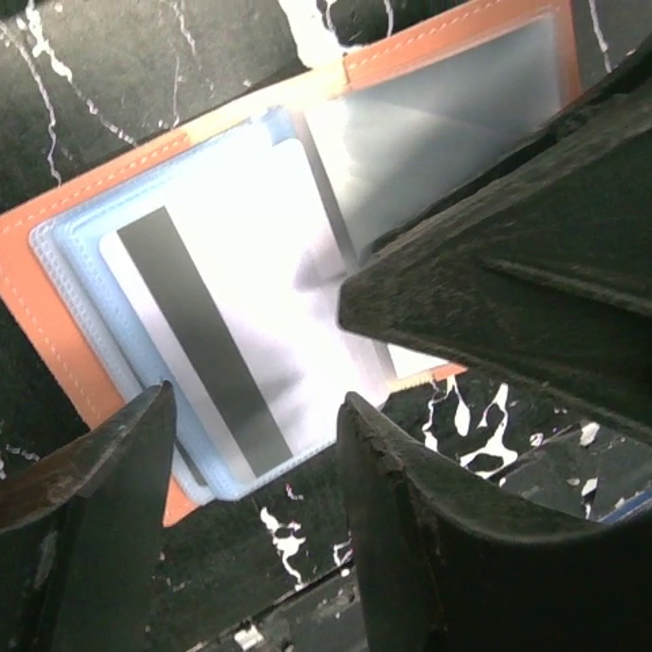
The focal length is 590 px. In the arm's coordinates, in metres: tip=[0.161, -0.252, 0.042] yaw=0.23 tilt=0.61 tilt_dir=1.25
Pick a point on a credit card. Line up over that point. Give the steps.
Credit card: pixel (239, 313)
Going straight down, the gripper lands at: (228, 370)
Gap right in the image ≈ 0.004 m
Gap up in the image ≈ 0.017 m
Image right, in the arm's axes = (cos(yaw), sin(yaw)) = (cos(0.23), sin(0.23)) = (0.974, 0.228)
Image up, in the arm's axes = (-sin(yaw), cos(yaw)) = (-0.228, 0.974)
Move = gap right × image right + gap up × image up = 0.004 × (0.974, 0.228) + 0.017 × (-0.228, 0.974) = (0.000, 0.017) m
Goal = tip + move = (0.161, -0.252) + (0.000, 0.017) = (0.161, -0.235) m
Distance to move = √(0.000² + 0.017²) = 0.017 m
Already lined up (within 0.02 m)? 0.017 < 0.02, so yes
